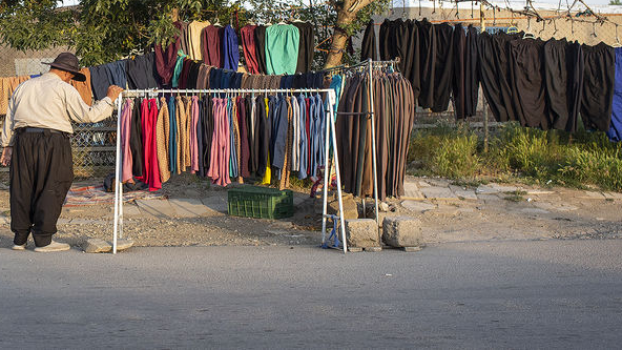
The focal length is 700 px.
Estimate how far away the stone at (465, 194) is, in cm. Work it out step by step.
Endpoints: (451, 190), (477, 197)
Real span ~ 40.6 cm
Span in the image = sqrt((477 - 451)**2 + (197 - 190)**2) = 27 px
Depth = focal length * real span / span in the image = 700 * 40.6 / 27 = 1052.6 cm
